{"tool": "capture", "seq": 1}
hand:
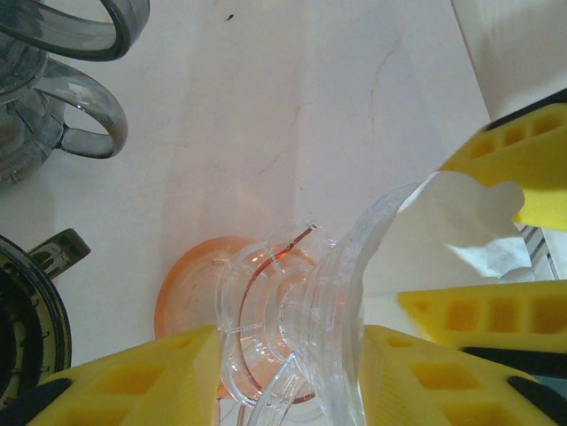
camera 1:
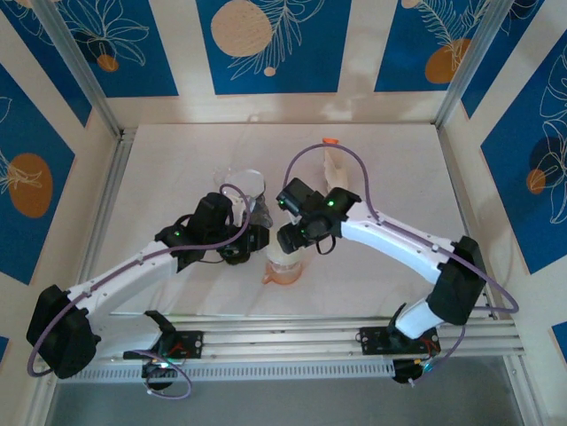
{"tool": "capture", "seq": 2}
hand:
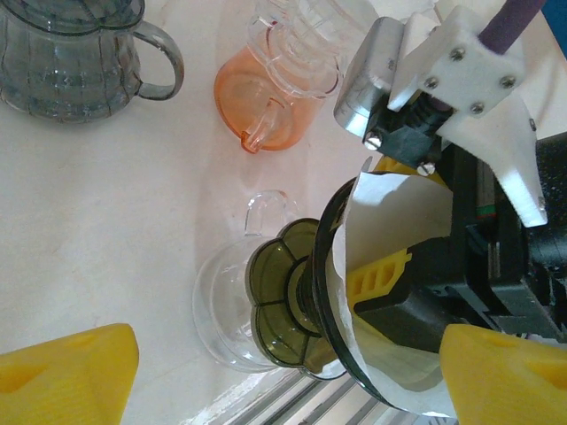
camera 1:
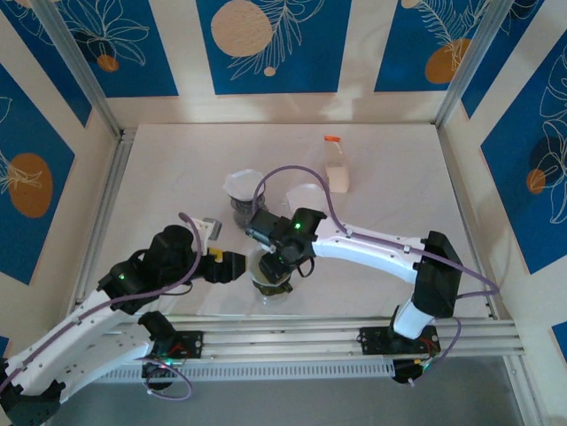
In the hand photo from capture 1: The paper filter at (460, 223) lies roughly 3.2 inches from the fingertips.
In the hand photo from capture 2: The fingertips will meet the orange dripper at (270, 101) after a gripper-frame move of 0.5 inches left, 1.2 inches up and 8.8 inches forward.
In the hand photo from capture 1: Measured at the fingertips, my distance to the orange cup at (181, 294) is 6.0 inches.
